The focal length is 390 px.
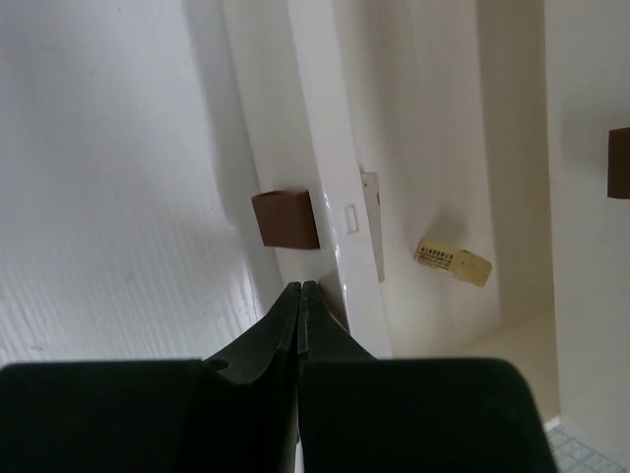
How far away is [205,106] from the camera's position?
0.170m

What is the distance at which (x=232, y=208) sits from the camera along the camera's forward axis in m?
0.182

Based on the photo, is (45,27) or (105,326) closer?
(45,27)

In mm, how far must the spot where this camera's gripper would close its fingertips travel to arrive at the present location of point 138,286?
77

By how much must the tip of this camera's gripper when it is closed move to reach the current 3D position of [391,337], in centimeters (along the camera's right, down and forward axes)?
(4.9, 3.9, 8.2)

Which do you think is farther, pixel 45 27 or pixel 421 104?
pixel 421 104

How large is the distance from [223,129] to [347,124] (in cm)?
8.4

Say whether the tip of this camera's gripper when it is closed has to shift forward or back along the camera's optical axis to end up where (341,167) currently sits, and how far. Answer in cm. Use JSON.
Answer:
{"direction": "back", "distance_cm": 3.7}

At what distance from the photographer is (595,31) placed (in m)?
0.129

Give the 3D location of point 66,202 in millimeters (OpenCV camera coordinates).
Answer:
(-101, -15, 155)

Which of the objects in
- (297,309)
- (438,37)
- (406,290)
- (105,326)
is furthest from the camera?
(406,290)

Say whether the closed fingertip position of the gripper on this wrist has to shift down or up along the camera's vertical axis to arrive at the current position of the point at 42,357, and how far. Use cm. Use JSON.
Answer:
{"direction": "down", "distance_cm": 3.0}

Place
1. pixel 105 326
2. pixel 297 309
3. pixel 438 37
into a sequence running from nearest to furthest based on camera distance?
pixel 297 309 < pixel 105 326 < pixel 438 37

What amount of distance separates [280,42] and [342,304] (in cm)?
8.0

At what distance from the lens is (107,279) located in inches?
6.51

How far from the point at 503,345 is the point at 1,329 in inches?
9.93

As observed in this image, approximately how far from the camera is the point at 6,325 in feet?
0.502

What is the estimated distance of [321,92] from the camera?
0.349 feet

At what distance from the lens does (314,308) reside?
11.1 cm

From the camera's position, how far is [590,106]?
0.442 ft

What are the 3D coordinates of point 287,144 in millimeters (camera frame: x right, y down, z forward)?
(-10, -31, 128)

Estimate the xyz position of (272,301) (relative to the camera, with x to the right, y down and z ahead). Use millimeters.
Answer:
(-23, 31, 197)

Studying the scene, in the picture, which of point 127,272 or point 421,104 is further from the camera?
point 421,104

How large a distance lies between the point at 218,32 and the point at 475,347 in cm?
22.9

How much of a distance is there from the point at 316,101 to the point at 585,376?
169 millimetres

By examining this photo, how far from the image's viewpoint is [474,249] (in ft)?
0.733

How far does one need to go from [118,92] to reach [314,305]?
0.394 feet
